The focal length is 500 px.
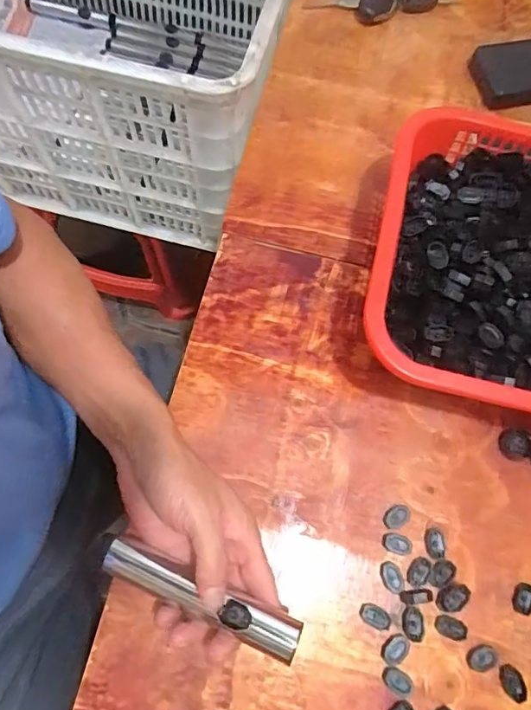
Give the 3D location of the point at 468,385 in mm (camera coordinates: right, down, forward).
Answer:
(144, 20, 352)

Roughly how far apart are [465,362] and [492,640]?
0.208m

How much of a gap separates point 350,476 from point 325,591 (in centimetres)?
8.7

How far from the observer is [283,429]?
16.77 inches

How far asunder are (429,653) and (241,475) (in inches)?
7.37

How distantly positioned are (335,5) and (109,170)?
33.8 centimetres

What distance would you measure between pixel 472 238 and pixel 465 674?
0.326m

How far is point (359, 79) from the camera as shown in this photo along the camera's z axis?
1.749 ft

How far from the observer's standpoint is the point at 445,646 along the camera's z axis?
38.2cm

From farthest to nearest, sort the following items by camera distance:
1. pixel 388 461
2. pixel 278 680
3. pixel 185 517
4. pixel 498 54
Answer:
pixel 498 54 → pixel 388 461 → pixel 278 680 → pixel 185 517

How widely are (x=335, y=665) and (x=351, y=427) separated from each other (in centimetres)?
17.2

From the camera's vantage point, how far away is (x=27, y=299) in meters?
0.383

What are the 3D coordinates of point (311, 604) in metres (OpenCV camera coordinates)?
(0.035, 0.186, 0.388)

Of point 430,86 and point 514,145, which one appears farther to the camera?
point 430,86

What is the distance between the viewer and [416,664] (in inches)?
14.85

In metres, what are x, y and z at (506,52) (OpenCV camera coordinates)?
(0.266, -0.334, 0.520)

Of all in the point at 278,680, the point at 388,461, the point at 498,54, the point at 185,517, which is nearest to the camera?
the point at 185,517

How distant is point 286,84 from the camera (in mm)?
531

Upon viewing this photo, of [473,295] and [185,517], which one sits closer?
[185,517]

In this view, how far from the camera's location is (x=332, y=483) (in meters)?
0.415

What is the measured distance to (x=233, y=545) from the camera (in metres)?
0.357

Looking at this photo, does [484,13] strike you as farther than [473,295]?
Yes

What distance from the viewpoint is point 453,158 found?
17.48 inches
